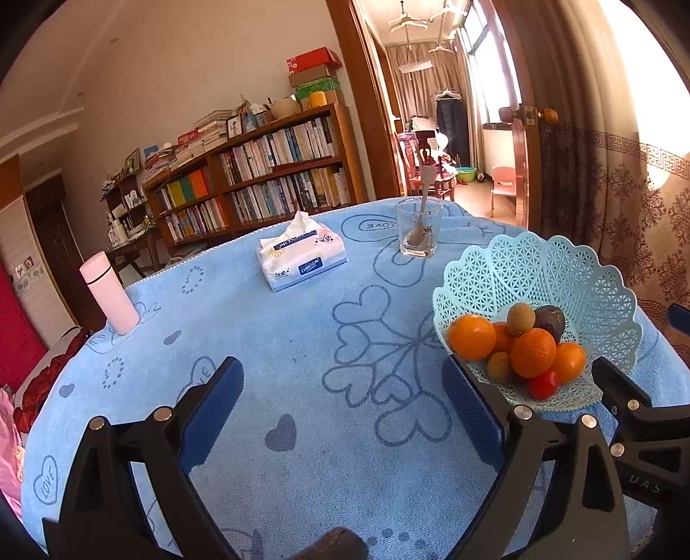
(1) If the image were rotated by two quarter turns, would the kiwi sit on the left or right?
Solution: left
(2) If the tissue pack were stacked directly on top of the kiwi, which way would the tissue pack have to shift sideways in the image: right or left?
Solution: right
(3) Would a stick that only spans the distance from the camera to the kiwi be long enough to touch the tissue pack from the camera?
Solution: no
